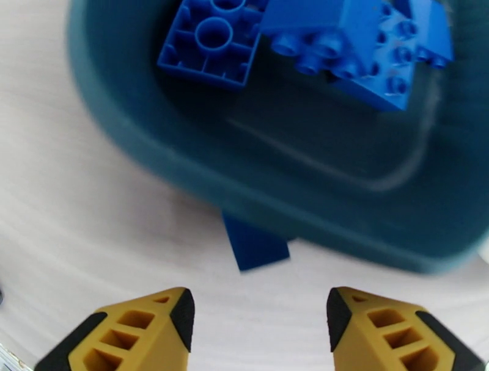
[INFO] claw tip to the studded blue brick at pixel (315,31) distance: 0.100 m
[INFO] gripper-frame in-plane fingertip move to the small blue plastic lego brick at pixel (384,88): 0.053 m to the right, then 0.077 m up
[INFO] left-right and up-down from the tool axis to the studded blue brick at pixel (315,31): 0.018 m to the right, then 0.095 m up
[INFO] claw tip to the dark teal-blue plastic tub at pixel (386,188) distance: 0.084 m
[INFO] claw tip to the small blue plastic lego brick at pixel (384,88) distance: 0.102 m
